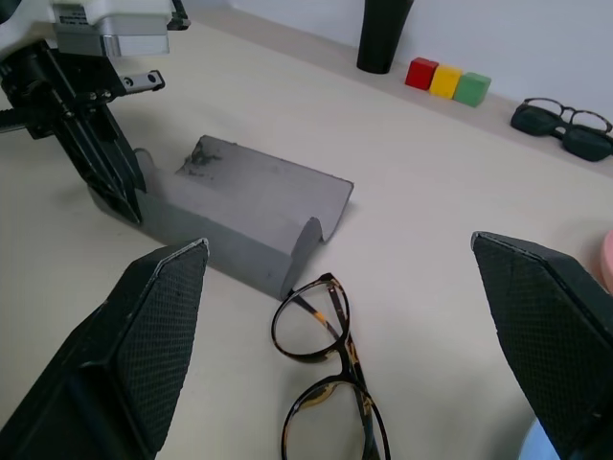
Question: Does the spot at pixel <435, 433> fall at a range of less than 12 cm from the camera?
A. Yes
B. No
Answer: B

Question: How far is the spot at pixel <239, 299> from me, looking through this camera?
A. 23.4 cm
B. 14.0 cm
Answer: A

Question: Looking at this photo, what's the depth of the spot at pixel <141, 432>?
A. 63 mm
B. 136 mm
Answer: A

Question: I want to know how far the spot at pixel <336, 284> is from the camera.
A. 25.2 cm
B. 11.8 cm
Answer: A

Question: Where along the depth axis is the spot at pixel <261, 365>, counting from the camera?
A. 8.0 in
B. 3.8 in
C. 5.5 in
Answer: A

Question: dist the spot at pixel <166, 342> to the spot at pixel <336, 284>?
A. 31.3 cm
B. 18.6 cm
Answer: B

